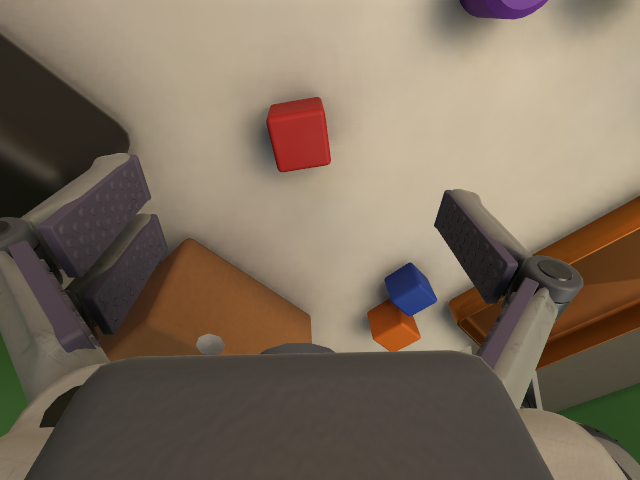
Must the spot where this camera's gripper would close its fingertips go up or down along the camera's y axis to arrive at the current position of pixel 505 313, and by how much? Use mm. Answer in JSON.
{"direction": "down", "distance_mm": 33}

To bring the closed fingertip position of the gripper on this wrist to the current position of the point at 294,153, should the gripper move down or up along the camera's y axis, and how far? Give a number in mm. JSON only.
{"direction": "up", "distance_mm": 37}

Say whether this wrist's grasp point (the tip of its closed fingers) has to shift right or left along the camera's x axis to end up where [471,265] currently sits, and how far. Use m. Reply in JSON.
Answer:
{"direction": "right", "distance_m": 0.063}

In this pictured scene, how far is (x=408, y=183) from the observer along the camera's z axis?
0.240 m

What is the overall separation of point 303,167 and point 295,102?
4.1 cm

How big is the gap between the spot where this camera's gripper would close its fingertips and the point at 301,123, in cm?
6.7

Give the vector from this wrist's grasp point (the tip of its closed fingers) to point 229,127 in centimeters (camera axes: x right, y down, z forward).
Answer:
(-5.2, -6.1, 7.5)

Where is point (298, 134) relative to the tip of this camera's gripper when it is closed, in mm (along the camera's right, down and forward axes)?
(-4, -47, 46)

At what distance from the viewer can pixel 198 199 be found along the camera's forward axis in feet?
0.778

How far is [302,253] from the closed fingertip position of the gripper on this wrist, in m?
0.146

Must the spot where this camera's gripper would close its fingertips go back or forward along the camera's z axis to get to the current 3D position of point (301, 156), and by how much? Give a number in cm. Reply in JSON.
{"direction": "forward", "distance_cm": 5.4}

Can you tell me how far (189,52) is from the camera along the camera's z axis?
0.180m

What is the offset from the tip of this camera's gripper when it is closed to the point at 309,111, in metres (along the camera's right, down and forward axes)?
(0.002, -0.057, 0.040)

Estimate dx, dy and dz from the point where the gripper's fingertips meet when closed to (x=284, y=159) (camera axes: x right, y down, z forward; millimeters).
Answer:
(-13, -34, 55)

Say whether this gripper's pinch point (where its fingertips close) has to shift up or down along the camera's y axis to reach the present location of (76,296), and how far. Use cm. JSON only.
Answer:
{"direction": "down", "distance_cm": 3.2}

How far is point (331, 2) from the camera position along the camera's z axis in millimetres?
169

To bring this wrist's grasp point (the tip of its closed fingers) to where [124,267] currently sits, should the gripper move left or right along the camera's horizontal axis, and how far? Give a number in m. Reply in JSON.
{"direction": "left", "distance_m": 0.060}

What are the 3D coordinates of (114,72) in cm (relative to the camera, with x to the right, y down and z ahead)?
(-12.2, -10.0, 18.3)

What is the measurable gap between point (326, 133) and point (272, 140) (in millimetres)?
32

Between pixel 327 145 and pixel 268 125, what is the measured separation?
0.036 meters
